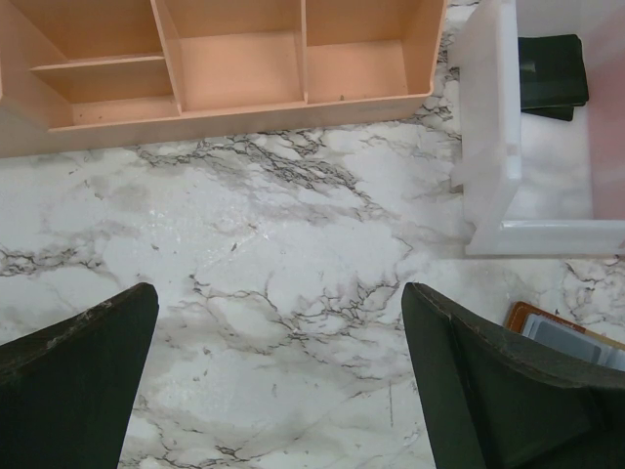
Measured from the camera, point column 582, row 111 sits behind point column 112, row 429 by 21.5 centimetres.
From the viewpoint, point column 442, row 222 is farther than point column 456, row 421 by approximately 21.0 centimetres.
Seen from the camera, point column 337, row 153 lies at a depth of 31.0 centimetres.
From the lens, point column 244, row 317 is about 29.5 centimetres away.
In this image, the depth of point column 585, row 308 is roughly 31.5 centimetres.
